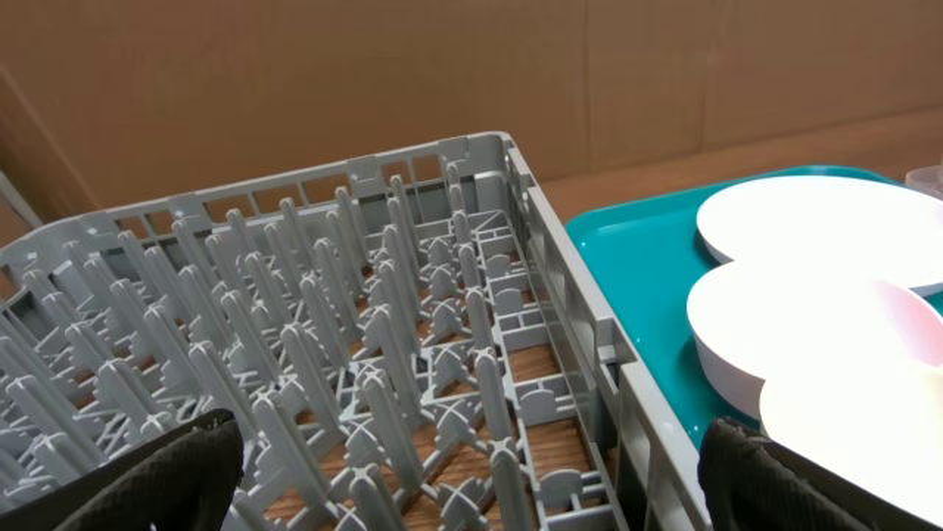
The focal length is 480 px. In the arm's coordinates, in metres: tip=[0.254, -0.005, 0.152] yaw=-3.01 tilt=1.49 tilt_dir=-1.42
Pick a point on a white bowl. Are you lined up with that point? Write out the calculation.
White bowl: at (856, 419)
Where the gripper would land if it went straight down: below the picture
Error right in the picture ≈ 0.125 m
Error up in the picture ≈ 0.052 m
Picture right, in the arm's axes = (cos(yaw), sin(yaw)) = (cos(-3.01), sin(-3.01)) = (-0.991, -0.131)
Picture up, in the arm's axes = (-sin(yaw), cos(yaw)) = (0.131, -0.991)
Move = error right * picture right + error up * picture up = 0.125 * (-0.991, -0.131) + 0.052 * (0.131, -0.991) = (-0.117, -0.068) m
New position = tip + move = (0.254, -0.005) + (-0.117, -0.068) = (0.137, -0.073) m
Distance to move = sqrt((-0.117)^2 + (-0.068)^2) = 0.135 m
Lined up (within 0.02 m)? 0.135 >= 0.02, so no
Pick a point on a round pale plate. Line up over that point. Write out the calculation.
Round pale plate: at (784, 317)
Where the gripper would land if it went straight down: below the picture
Error right in the picture ≈ 0.176 m
Error up in the picture ≈ 0.176 m
Picture right, in the arm's axes = (cos(yaw), sin(yaw)) = (cos(-3.01), sin(-3.01)) = (-0.991, -0.131)
Picture up, in the arm's axes = (-sin(yaw), cos(yaw)) = (0.131, -0.991)
Move = error right * picture right + error up * picture up = 0.176 * (-0.991, -0.131) + 0.176 * (0.131, -0.991) = (-0.151, -0.197) m
New position = tip + move = (0.254, -0.005) + (-0.151, -0.197) = (0.103, -0.202) m
Distance to move = sqrt((-0.151)^2 + (-0.197)^2) = 0.248 m
Lined up already (within 0.02 m)? 0.248 >= 0.02, so no
